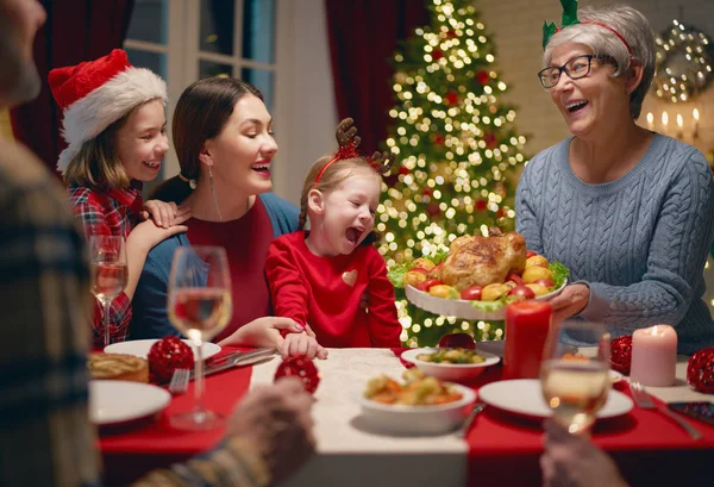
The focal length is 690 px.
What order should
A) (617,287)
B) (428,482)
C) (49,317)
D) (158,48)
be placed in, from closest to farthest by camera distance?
(49,317) → (428,482) → (617,287) → (158,48)

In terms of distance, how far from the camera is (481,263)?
5.72ft

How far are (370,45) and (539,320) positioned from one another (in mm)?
4937

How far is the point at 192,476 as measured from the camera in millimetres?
897

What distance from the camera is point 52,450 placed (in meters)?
0.70

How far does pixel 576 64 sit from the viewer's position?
2.25 meters

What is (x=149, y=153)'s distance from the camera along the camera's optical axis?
7.97 ft

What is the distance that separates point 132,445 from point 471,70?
16.0 feet

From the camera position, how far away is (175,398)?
143 cm

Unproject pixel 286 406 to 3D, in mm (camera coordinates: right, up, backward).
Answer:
(-102, -235, -1003)

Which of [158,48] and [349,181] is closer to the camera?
[349,181]

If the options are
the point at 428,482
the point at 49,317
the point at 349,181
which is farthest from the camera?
the point at 349,181

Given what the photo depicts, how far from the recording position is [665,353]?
1592 mm

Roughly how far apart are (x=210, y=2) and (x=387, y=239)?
2.42m

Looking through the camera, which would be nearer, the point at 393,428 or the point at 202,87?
the point at 393,428

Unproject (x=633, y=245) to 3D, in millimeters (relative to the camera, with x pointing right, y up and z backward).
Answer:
(888, -8, -2230)

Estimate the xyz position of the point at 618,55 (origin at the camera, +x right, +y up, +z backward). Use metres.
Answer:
(0.84, 0.60, -2.23)

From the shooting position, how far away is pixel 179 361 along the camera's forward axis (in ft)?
5.13

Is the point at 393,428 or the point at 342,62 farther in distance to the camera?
the point at 342,62

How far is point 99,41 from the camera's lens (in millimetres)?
4262

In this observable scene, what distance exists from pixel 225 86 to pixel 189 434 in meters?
1.53

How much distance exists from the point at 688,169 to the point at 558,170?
1.43 feet

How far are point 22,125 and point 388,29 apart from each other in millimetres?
3321
